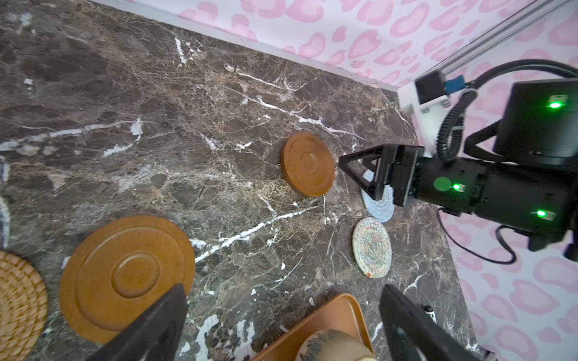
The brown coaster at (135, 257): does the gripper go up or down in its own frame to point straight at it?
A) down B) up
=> A
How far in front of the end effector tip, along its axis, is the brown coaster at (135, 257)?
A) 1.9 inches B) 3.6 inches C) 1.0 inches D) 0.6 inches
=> B
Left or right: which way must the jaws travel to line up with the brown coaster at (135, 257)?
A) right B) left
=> B
